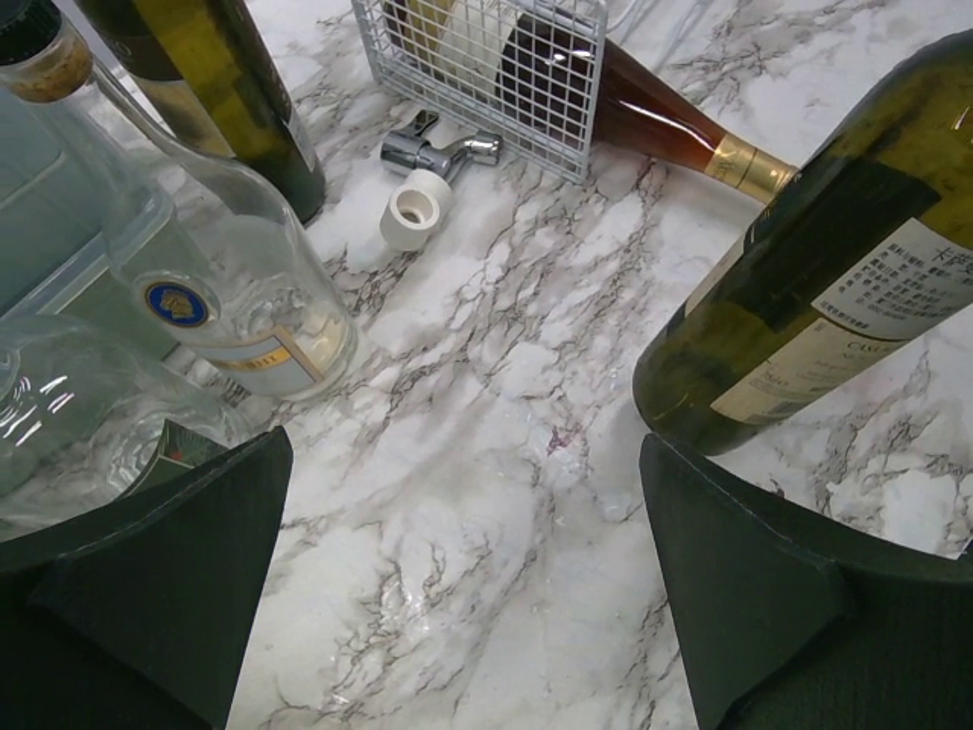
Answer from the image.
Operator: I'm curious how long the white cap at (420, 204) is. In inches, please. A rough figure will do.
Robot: 2
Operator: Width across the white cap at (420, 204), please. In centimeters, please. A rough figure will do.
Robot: 4
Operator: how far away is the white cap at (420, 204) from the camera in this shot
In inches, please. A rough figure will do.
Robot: 16
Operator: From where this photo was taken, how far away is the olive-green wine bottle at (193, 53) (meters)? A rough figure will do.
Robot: 0.31
